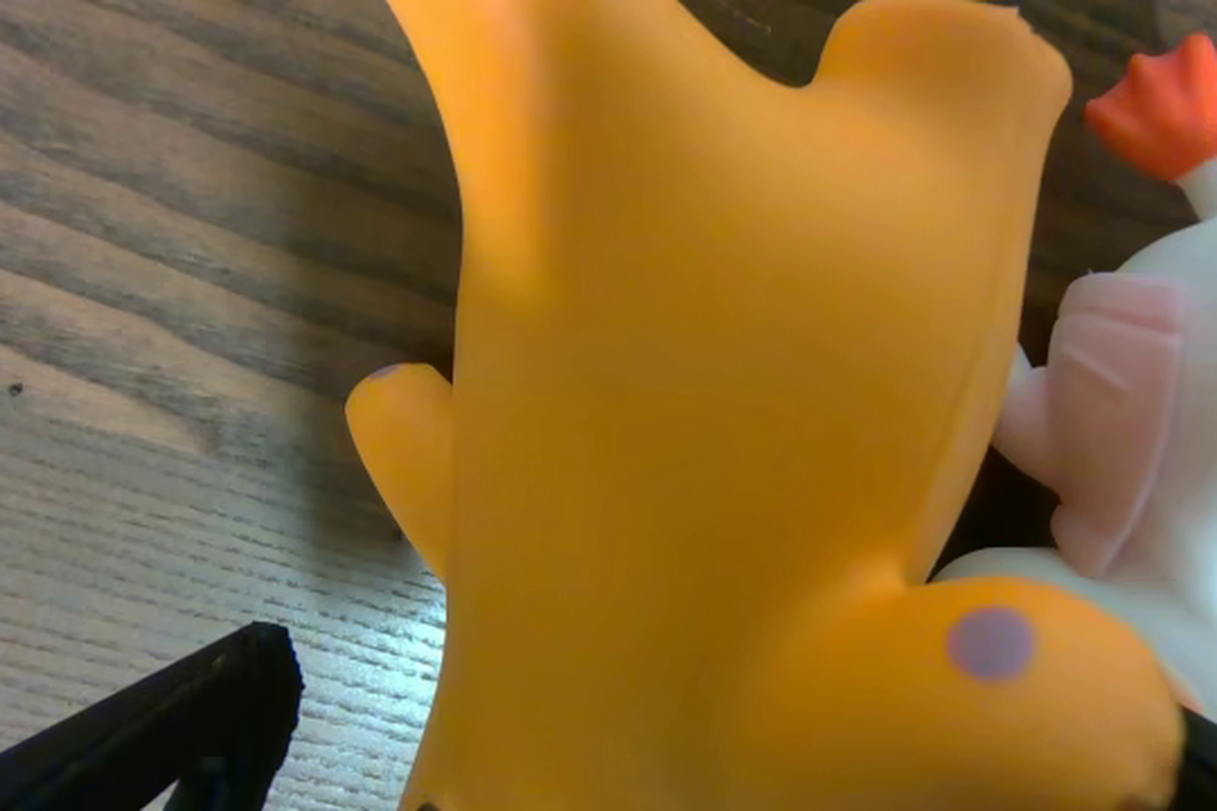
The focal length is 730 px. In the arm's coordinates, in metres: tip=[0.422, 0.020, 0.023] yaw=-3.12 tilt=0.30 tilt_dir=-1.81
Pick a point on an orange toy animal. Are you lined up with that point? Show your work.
Orange toy animal: at (674, 483)
Going straight down, the gripper lands at: (624, 666)
Gap right in the picture ≈ 0.004 m
Gap up in the picture ≈ 0.030 m
Picture right, in the arm's axes = (cos(yaw), sin(yaw)) = (cos(-3.12), sin(-3.12)) = (-1.000, -0.022)
Picture up, in the arm's axes = (-sin(yaw), cos(yaw)) = (0.022, -1.000)
Move = gap right × picture right + gap up × picture up = 0.004 × (-1.000, -0.022) + 0.030 × (0.022, -1.000) = (-0.003, -0.030) m
Goal = tip + move = (0.422, 0.020) + (-0.003, -0.030) = (0.419, -0.010) m
Distance to move = √((-0.003)² + (-0.030)²) = 0.030 m
Lined up (within 0.02 m)? 0.030 ≥ 0.02, so no
